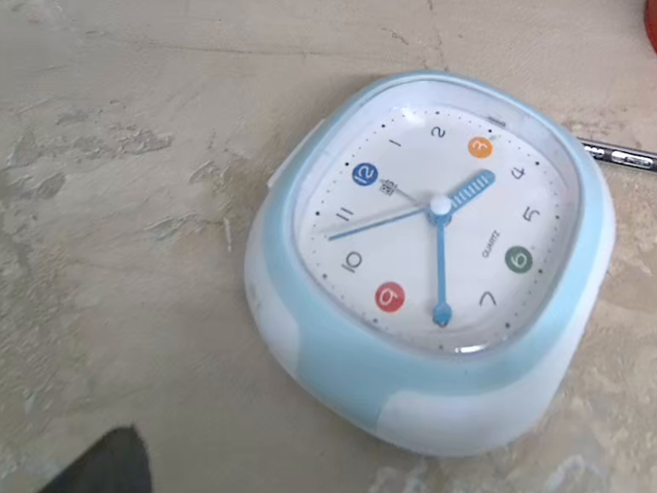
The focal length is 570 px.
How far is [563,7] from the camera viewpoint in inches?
9.11

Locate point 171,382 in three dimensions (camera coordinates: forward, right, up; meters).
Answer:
(0.180, -0.041, -0.033)

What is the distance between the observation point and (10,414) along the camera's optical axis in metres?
0.18

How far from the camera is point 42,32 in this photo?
0.822 ft

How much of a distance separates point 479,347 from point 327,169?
0.205 feet

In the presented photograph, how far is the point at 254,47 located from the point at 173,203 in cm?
7.1

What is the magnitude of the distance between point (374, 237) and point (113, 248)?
0.09 m

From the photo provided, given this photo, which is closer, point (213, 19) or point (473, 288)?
point (473, 288)

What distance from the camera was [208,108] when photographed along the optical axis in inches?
8.82

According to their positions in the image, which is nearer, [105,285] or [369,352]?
[369,352]

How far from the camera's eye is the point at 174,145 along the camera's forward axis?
8.58 inches

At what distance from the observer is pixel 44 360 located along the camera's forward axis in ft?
0.62

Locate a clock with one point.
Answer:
[430, 252]

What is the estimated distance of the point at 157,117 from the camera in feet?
0.73

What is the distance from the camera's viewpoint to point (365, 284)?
0.15 meters

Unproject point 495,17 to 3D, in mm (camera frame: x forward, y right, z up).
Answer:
(232, 72, 94)

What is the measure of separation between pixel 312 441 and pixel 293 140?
96 millimetres

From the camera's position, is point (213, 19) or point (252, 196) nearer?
point (252, 196)
